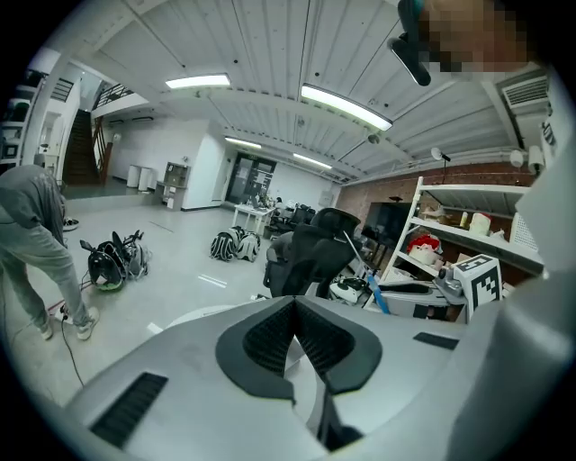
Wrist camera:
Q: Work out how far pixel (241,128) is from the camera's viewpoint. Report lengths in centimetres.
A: about 337.3 cm
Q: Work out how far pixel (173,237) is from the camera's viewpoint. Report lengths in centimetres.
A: about 188.4 cm
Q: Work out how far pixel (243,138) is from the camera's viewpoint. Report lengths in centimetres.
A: about 364.4 cm
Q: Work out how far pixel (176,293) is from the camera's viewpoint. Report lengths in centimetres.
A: about 101.5 cm
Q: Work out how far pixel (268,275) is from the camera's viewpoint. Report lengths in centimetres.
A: about 111.4 cm
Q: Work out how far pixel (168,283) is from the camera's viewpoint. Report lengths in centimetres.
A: about 106.7 cm
